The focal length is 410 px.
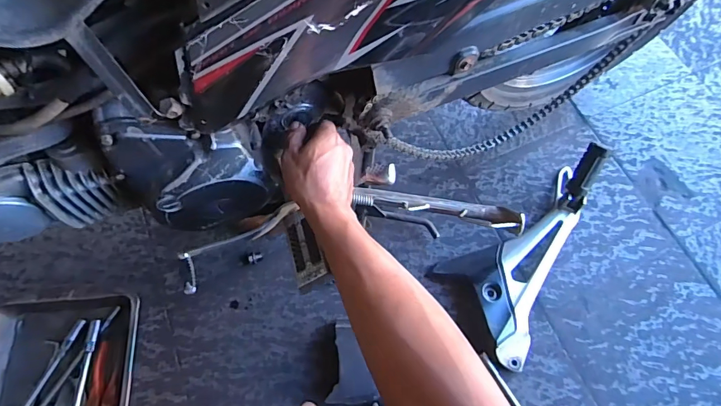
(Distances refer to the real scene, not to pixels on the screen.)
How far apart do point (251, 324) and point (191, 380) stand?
0.12 meters

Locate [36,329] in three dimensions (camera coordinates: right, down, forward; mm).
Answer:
(-547, 213, 755)

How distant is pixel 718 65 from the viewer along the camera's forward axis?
848 mm

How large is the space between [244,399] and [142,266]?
30.0cm

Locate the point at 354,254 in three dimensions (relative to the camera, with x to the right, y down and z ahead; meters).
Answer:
(-0.004, 0.047, 0.380)

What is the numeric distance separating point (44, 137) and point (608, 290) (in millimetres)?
805

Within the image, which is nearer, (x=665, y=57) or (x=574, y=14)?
(x=574, y=14)

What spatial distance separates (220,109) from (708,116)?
37.53 inches

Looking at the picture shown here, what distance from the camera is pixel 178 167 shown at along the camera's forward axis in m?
0.42

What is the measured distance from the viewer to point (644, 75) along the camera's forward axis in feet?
2.79

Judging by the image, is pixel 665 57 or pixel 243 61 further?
pixel 665 57

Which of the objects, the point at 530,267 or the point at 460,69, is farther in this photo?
the point at 530,267

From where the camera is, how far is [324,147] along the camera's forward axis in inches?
17.36

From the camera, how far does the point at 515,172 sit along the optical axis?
31.30 inches

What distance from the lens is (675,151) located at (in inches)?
30.80

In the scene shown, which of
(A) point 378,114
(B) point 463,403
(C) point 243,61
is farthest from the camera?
(A) point 378,114

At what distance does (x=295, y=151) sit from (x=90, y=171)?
20.7 cm

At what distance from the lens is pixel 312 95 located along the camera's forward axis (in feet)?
1.62

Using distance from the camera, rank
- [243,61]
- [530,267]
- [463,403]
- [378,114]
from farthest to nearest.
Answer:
[530,267] > [378,114] > [243,61] > [463,403]

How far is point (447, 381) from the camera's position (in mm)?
306

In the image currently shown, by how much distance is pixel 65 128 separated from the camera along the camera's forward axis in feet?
1.31

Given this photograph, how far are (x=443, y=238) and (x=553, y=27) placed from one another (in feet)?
1.29

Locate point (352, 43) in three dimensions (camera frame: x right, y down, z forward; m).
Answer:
(-0.006, -0.136, 0.351)
